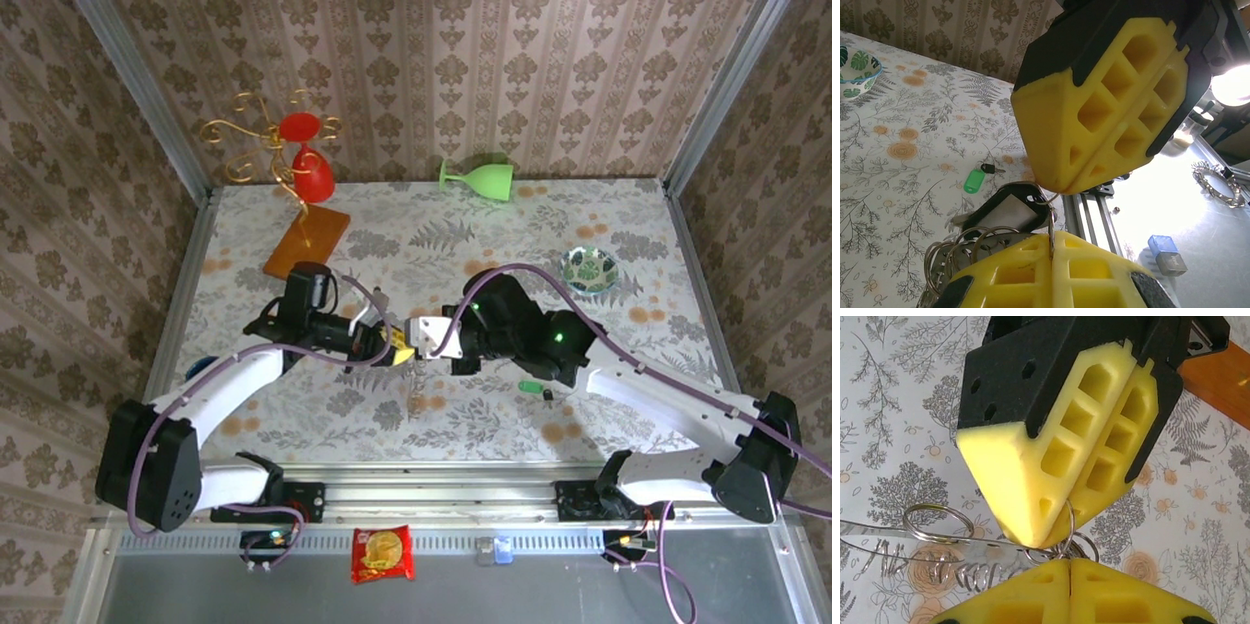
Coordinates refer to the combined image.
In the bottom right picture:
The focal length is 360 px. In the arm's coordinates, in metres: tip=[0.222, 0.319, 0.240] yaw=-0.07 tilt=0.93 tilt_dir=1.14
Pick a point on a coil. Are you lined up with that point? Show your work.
Coil: pixel (947, 562)
Where the gripper would land, going straight down: (945, 592)
Offset right in the image ~ -0.001 m
Offset up in the image ~ 0.022 m
Image right, in the arm's axes = (cos(yaw), sin(yaw)) = (cos(-0.07), sin(-0.07)) = (0.998, -0.070)
Image up, in the arm's axes = (-sin(yaw), cos(yaw)) = (0.070, 0.998)
Move = offset right * image right + offset up * image up = -0.001 * (0.998, -0.070) + 0.022 * (0.070, 0.998) = (0.001, 0.022) m
New position = tip + move = (0.222, 0.319) + (0.001, 0.022) = (0.223, 0.341) m
Length of the move = sqrt(0.001**2 + 0.022**2) = 0.022 m
Lined up (within 0.02 m)? 0.022 >= 0.02, so no
